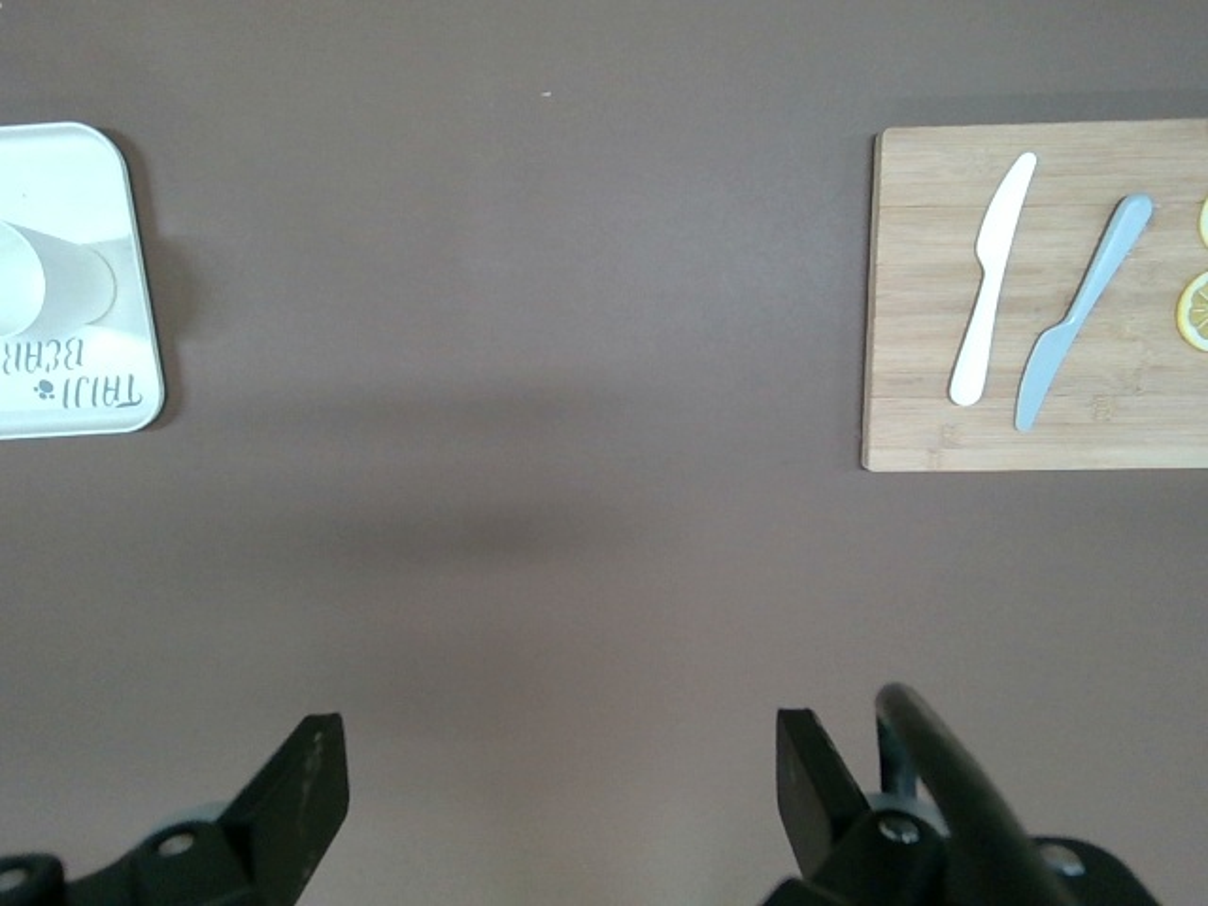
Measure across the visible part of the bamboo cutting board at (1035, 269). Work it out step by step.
Real size: about 23.6 cm
Endpoints: (1035, 125), (1035, 469)
Size in pixels = 469 - 125 = 344 px
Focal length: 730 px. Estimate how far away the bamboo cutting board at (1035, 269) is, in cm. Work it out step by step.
Distance from the camera = focal length * real size / size in pixels = 730 * 23.6 / 344 = 50.1 cm
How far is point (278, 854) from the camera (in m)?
0.12
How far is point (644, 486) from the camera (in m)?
0.55
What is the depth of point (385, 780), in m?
0.61
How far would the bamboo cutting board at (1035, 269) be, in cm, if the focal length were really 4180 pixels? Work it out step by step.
Distance from the camera = focal length * real size / size in pixels = 4180 * 23.6 / 344 = 286.8 cm
